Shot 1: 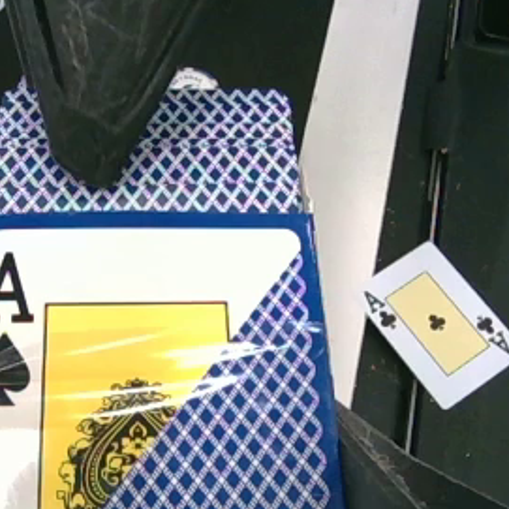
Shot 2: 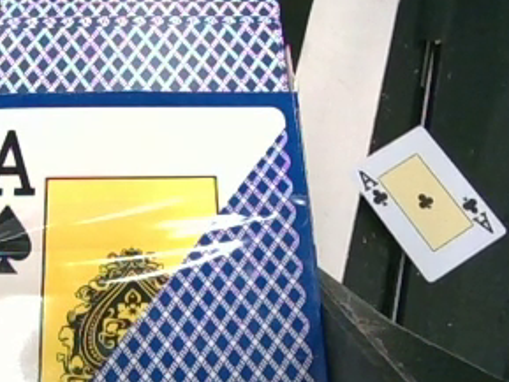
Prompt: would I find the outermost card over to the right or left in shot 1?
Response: Right.

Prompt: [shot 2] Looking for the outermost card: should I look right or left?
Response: Right.

